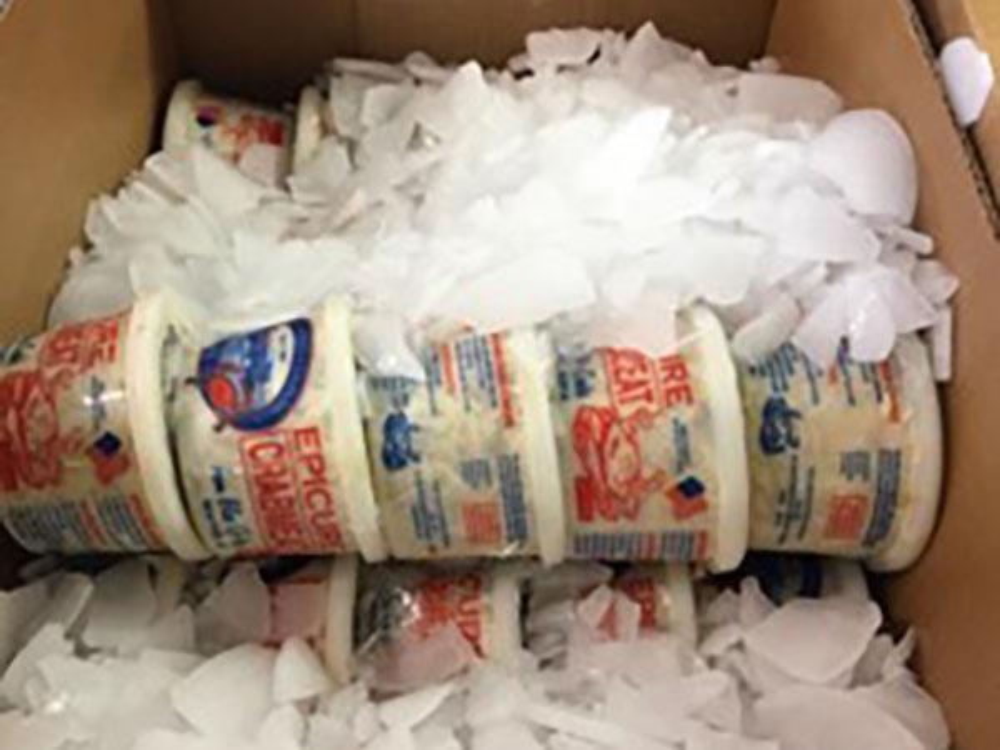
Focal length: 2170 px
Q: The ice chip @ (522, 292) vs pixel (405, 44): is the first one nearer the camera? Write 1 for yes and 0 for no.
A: 1
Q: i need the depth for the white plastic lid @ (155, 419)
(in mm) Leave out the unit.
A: 957
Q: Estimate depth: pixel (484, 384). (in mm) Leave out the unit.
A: 962
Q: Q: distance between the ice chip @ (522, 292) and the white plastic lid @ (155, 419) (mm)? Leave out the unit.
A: 175
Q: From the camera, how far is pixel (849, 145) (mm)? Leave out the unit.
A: 1048
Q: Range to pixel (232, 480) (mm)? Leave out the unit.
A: 963
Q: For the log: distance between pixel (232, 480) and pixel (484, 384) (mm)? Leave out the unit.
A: 120
